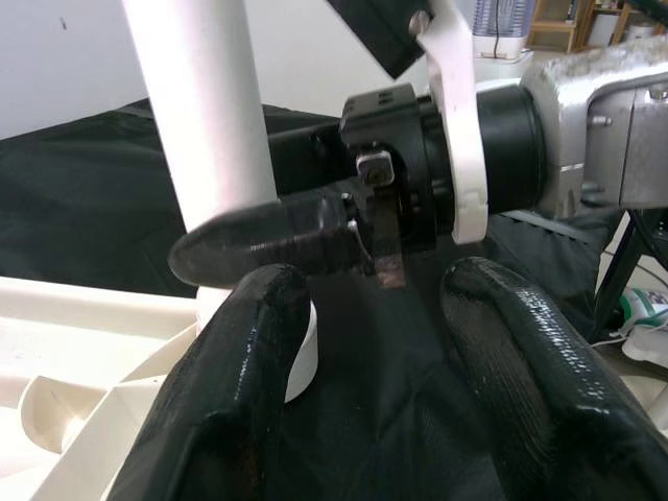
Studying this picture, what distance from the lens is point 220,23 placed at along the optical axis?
0.407 feet

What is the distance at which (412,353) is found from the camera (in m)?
0.213

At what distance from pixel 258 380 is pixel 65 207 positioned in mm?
355

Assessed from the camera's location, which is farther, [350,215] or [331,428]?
[331,428]

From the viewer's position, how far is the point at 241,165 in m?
0.137

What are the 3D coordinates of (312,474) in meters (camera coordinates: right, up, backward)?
(-0.010, -0.090, -0.167)

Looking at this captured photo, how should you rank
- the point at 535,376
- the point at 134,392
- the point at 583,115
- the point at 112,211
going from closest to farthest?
the point at 535,376 < the point at 583,115 < the point at 134,392 < the point at 112,211

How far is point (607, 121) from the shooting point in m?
0.123

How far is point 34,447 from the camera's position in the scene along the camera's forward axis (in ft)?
0.533

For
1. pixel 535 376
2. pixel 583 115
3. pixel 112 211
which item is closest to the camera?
pixel 535 376

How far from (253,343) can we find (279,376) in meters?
0.012

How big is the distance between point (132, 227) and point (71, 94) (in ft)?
1.019

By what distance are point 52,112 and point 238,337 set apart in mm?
573

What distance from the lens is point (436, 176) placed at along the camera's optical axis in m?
0.126

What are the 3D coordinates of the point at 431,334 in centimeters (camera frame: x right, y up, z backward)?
(4.9, -4.5, -22.2)

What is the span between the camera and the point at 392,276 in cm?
12.2

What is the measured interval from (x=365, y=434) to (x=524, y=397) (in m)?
0.132

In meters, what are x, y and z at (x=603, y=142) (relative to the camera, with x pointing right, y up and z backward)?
(0.079, 0.031, -0.125)

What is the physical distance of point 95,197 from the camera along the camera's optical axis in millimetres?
356

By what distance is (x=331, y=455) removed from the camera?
6.84 inches

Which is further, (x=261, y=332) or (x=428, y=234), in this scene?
(x=428, y=234)

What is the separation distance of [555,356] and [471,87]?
0.083 metres

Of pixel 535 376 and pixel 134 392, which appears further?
pixel 134 392
